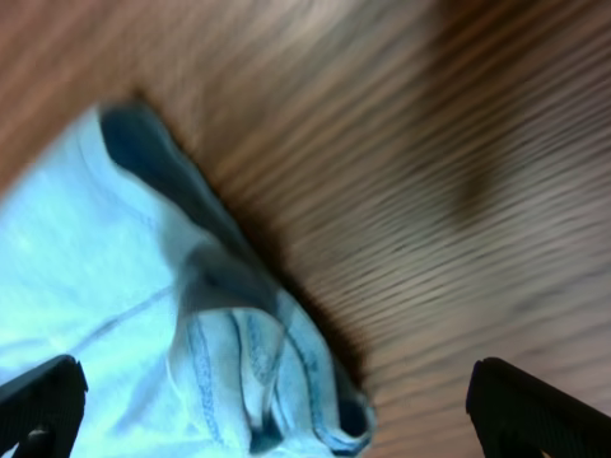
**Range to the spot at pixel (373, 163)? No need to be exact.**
12 cm

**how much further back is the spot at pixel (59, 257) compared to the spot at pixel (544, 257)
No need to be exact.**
3 cm

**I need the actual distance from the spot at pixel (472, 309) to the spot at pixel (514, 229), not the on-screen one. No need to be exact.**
3 cm

